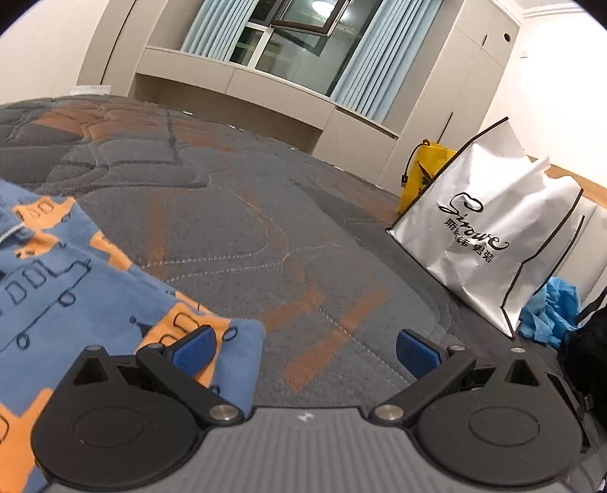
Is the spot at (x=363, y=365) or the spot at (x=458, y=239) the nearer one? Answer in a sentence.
When the spot at (x=363, y=365) and the spot at (x=458, y=239) are compared by distance to the camera, the closer is the spot at (x=363, y=365).
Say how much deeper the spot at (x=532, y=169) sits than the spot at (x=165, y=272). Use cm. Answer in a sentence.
The spot at (x=532, y=169) sits deeper in the scene than the spot at (x=165, y=272), by 15.5 centimetres.
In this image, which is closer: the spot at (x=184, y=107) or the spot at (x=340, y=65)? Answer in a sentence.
Checking the spot at (x=184, y=107) against the spot at (x=340, y=65), the one with less depth is the spot at (x=184, y=107).
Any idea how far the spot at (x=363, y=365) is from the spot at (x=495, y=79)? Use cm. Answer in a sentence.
The spot at (x=363, y=365) and the spot at (x=495, y=79) sit about 235.3 centimetres from each other.
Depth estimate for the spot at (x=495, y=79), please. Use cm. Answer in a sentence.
The spot at (x=495, y=79) is at a depth of 142.3 centimetres.
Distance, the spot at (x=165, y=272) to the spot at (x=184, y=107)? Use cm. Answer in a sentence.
Measured in 3D, the distance from the spot at (x=165, y=272) to the spot at (x=184, y=107) is 202.2 centimetres.
